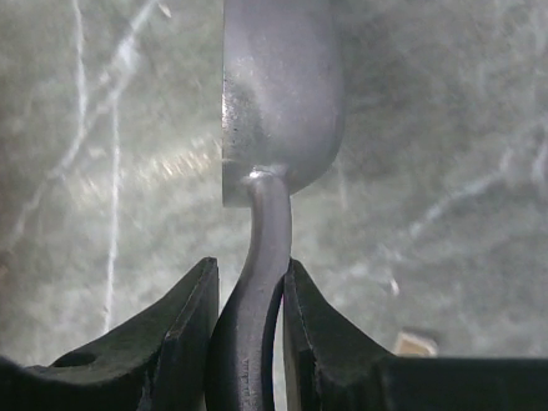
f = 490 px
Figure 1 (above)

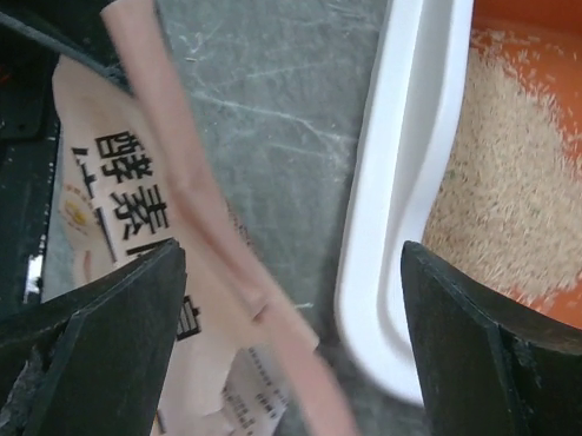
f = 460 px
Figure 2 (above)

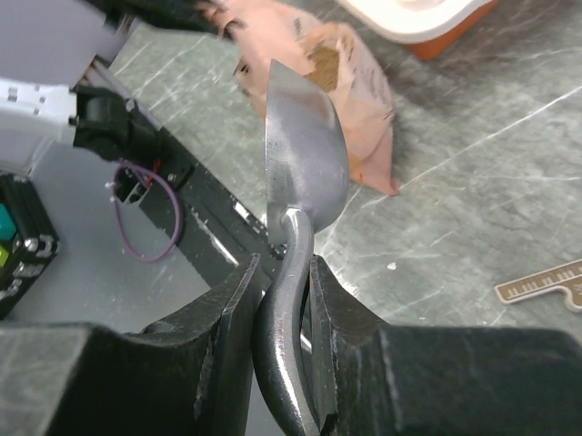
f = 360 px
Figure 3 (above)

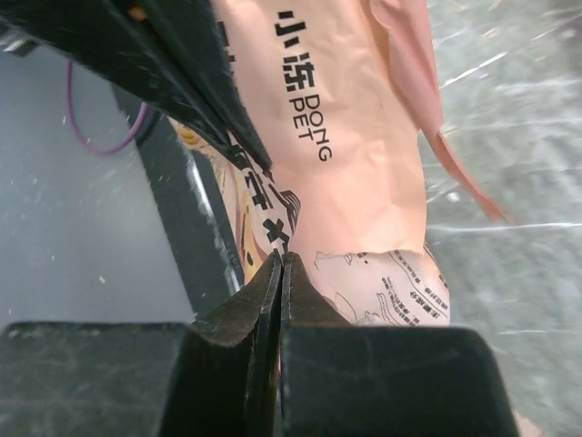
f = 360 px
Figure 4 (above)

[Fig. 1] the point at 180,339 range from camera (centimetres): 8.6
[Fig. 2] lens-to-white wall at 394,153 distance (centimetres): 28.2
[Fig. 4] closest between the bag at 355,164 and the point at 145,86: point at 145,86
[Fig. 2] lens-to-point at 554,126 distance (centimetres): 39.9
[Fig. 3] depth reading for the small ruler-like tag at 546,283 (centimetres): 34.8
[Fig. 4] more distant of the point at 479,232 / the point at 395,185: point at 479,232
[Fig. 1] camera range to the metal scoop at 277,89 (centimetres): 16.1
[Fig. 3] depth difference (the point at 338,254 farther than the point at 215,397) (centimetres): 37.9
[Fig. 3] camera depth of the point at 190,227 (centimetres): 54.6
